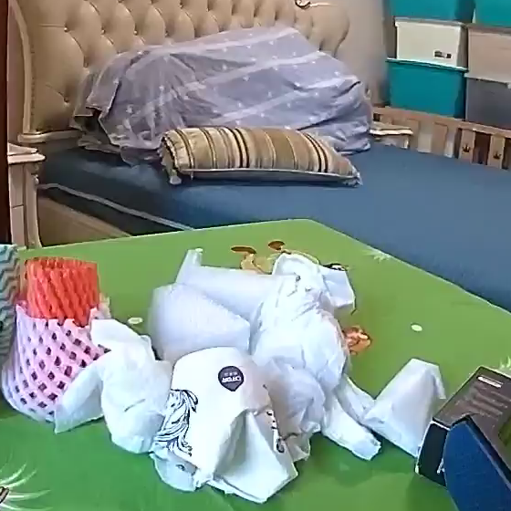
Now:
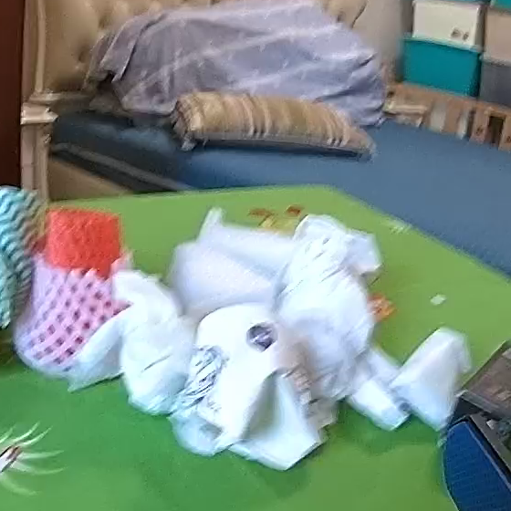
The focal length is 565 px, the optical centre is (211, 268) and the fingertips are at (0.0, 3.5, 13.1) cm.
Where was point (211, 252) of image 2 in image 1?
[188, 294]
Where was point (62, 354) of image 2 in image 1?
[46, 399]
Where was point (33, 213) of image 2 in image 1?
[12, 266]
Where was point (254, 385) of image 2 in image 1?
[225, 424]
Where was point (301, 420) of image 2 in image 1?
[274, 455]
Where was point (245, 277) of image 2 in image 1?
[221, 318]
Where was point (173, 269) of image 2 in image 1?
[152, 312]
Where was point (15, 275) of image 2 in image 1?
out of view
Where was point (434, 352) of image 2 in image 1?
[408, 383]
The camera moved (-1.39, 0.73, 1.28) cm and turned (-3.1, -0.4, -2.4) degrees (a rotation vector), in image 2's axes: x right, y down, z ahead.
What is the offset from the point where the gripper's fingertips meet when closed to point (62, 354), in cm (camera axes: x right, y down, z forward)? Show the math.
Match in image 1: (46, 399)
Lens distortion: too large to triangulate
Estimated depth ≈ 30.9 cm
Right of the camera ≈ -8.4 cm
Down from the camera ≈ 4.9 cm
From the fingertips = (right, down, depth) - fingertips = (-8.4, 4.9, 30.9) - (0.0, 3.5, 13.1) = (-8.4, 1.4, 17.8) cm
Between the fingers? no
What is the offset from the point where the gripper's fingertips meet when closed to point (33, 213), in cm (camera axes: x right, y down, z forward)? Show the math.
Match in image 1: (12, 266)
Lens distortion: too large to triangulate
Estimated depth ≈ 31.7 cm
Right of the camera ≈ -10.4 cm
Down from the camera ≈ -3.2 cm
From the fingertips = (right, down, depth) - fingertips = (-10.4, -3.2, 31.7) - (0.0, 3.5, 13.1) = (-10.4, -6.7, 18.6) cm
Between the fingers? no
